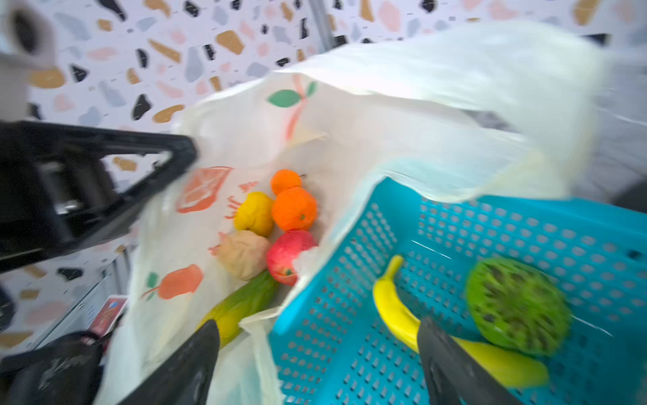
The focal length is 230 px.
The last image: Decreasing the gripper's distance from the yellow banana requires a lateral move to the right.
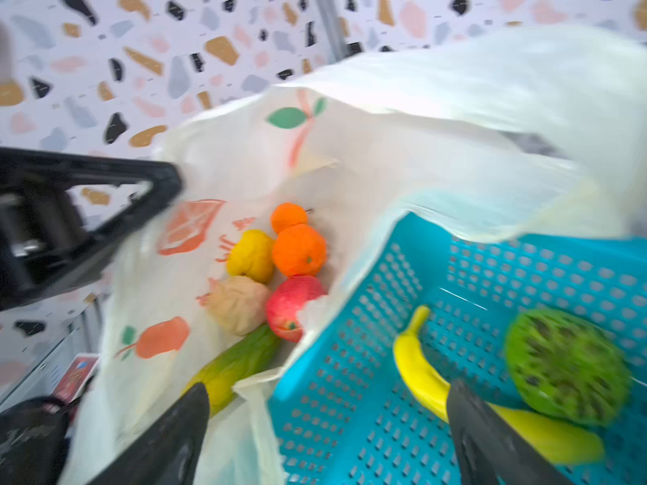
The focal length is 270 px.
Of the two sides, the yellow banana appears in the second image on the right.
